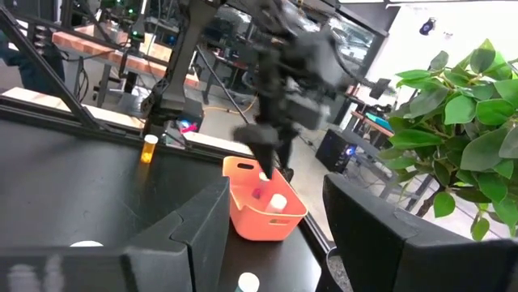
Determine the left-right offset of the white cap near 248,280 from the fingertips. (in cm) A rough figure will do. left 2 centimeters
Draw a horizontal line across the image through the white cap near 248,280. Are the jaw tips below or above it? above
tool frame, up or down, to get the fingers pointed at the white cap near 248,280 down
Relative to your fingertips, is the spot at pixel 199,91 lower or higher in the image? higher
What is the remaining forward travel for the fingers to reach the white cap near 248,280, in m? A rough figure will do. 0.16 meters
